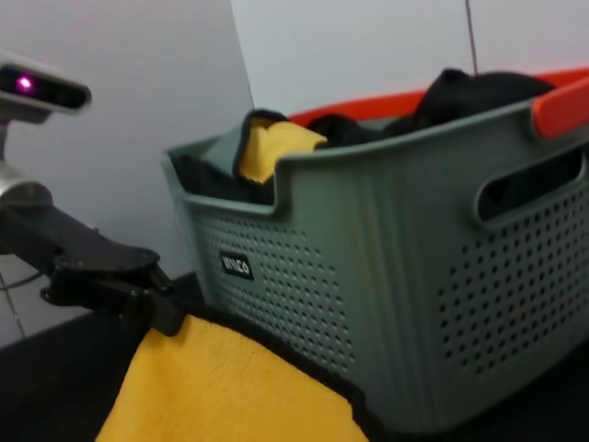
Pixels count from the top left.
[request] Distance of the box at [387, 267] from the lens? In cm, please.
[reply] 32.7
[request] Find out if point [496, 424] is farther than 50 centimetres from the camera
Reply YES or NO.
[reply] NO
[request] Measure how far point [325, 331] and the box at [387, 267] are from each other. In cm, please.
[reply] 8.8
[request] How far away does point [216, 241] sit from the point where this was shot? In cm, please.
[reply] 49.5
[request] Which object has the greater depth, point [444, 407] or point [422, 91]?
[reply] point [422, 91]
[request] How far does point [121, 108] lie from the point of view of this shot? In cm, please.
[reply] 76.0
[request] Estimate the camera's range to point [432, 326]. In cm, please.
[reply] 34.1
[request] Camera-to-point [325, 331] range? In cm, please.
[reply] 39.0
